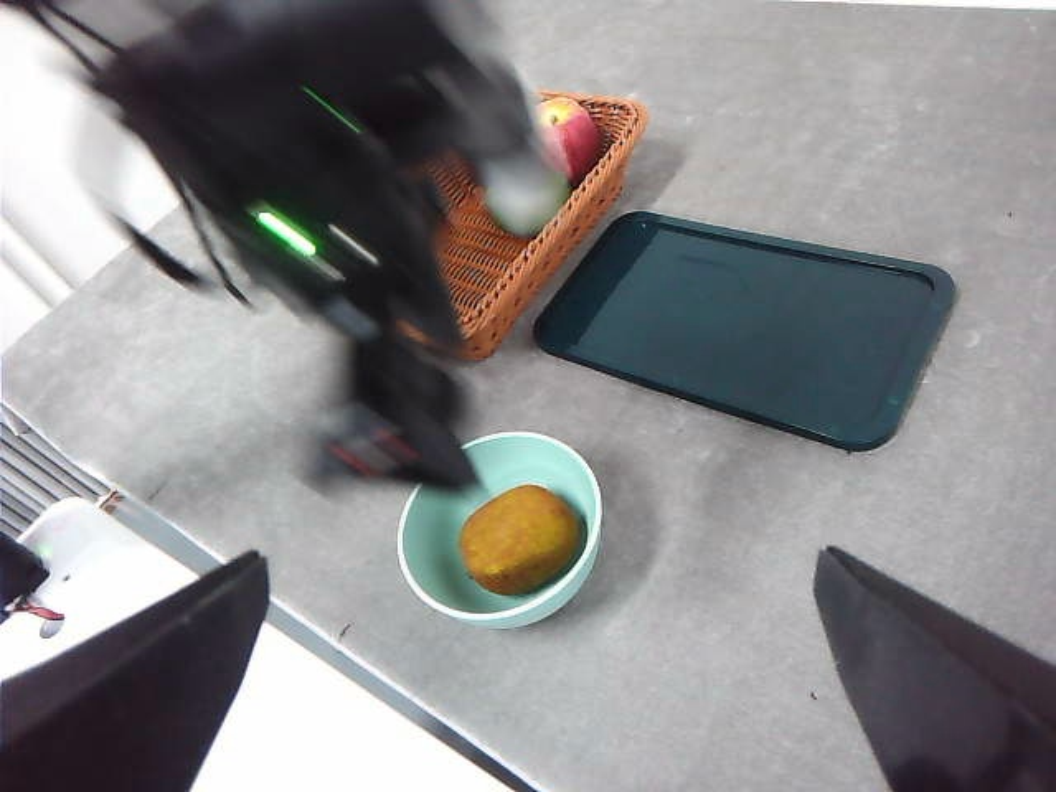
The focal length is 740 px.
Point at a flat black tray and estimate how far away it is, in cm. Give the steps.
Pixel: (751, 320)
Endpoints: (581, 262), (926, 369)
Size in pixels = sqrt((926 - 581)**2 + (369 - 262)**2) = 361 px
Real size ~ 27.1 cm
Distance from the camera = focal length * real size / size in pixels = 740 * 27.1 / 361 = 55.6 cm
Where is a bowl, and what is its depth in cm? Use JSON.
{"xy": [433, 560], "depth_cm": 44.2}
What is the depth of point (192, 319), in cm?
70.9
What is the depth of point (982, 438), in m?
0.440
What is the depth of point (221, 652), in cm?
10.7
